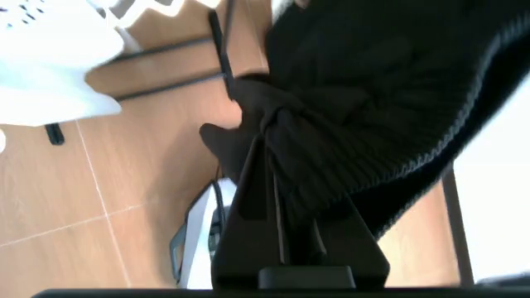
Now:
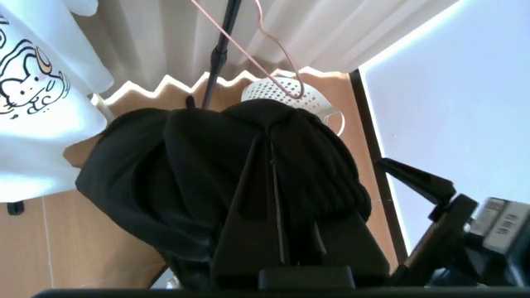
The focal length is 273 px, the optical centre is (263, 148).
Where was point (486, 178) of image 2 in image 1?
out of view
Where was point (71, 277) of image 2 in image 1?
[119, 201]
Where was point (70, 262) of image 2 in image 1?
[116, 188]
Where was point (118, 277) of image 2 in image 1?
[160, 201]
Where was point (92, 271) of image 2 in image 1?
[136, 195]
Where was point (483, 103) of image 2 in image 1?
out of view
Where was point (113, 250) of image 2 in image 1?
[152, 176]
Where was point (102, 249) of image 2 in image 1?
[142, 175]
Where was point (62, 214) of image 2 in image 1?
[100, 144]
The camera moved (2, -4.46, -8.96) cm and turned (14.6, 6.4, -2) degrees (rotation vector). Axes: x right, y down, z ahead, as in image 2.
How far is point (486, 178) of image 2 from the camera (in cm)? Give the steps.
In image 1: out of view, so can't triangulate
Estimated depth ≈ 108.1 cm
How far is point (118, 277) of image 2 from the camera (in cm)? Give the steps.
In image 1: (160, 201)
Lens distortion: small
Corrected for the turn = (160, 201) rotated by (-14.6, -6.4, 2) degrees = (109, 279)
Parallax in x = 109 - 118 = -9 px, too small to triangulate
Estimated depth ≈ 115.8 cm
